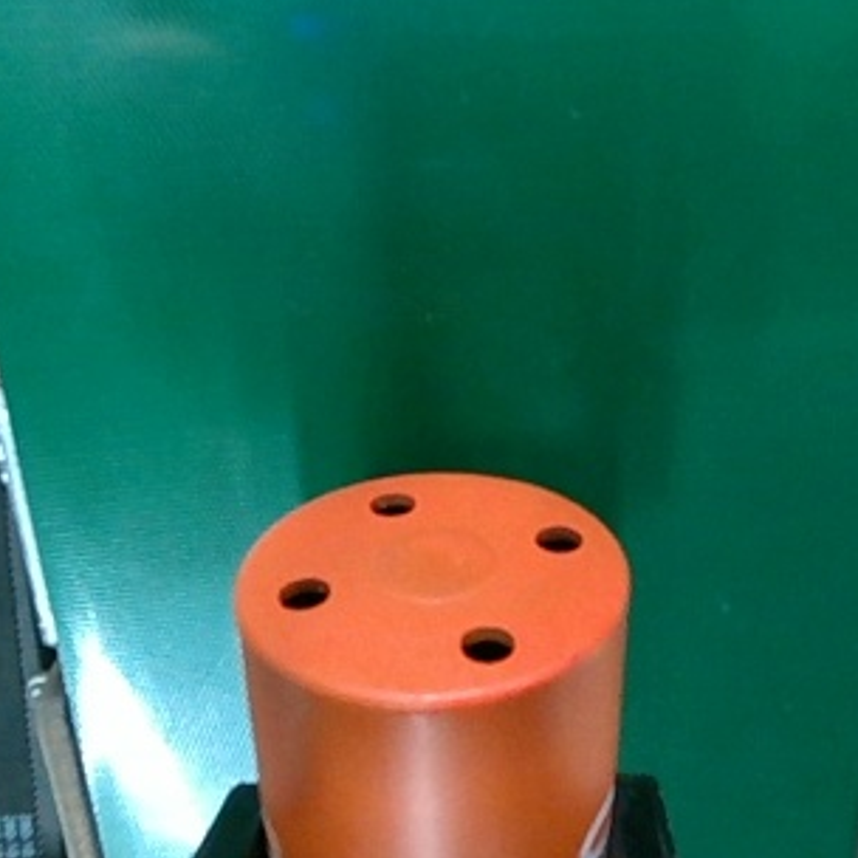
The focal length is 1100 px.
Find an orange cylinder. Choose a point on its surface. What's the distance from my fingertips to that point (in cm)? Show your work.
Where the fingertips would meet: at (445, 837), depth ≈ 16.4 cm
Orange cylinder: at (433, 616), depth ≈ 11.7 cm
Ahead = object depth - fingertip depth = 11.7 - 16.4 = -4.7 cm
Right of the fingertips ≈ 0.2 cm
Down from the fingertips ≈ -4.2 cm
Total distance = √(ahead² + right² + down²) = √((-4.7)² + 0.2² + (-4.2)²) = 6.3 cm
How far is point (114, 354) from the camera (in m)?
0.168
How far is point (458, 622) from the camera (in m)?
0.116
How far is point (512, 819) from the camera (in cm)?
11.5
